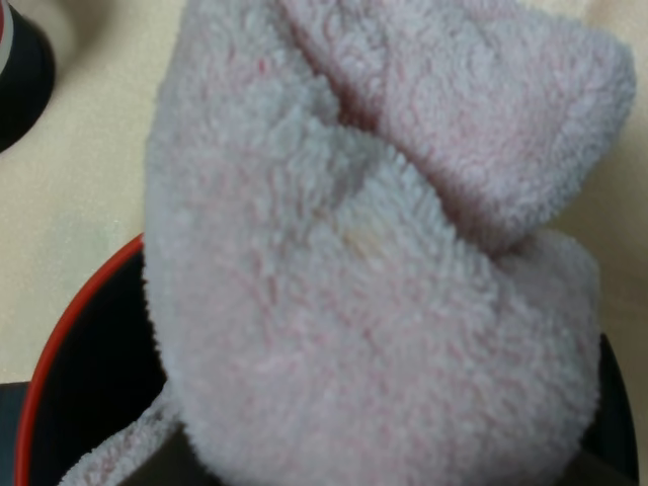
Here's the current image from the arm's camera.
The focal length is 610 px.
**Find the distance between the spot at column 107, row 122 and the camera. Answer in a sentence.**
It's about 11.8 in away.

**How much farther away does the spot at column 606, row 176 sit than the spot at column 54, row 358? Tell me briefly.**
Roughly 2.7 in.

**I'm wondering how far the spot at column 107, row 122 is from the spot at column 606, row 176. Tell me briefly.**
Approximately 9.0 in.

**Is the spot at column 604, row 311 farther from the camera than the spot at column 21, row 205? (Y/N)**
N

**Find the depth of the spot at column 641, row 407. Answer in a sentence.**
The depth is 9.0 in.

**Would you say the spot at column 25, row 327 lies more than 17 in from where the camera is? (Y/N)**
N

